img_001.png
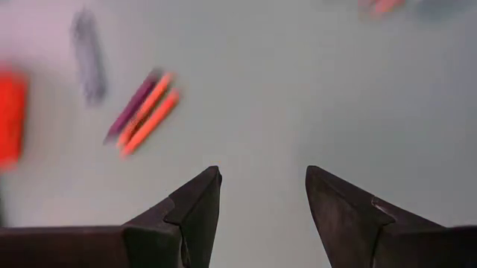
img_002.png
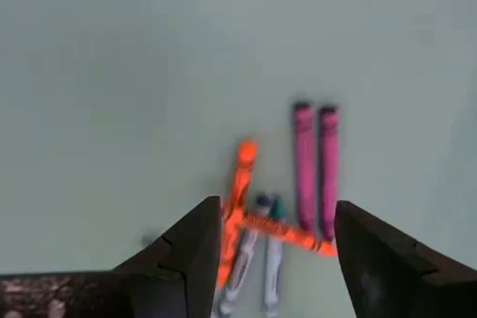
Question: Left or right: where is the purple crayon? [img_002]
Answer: Right.

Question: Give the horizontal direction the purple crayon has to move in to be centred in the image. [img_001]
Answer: Right.

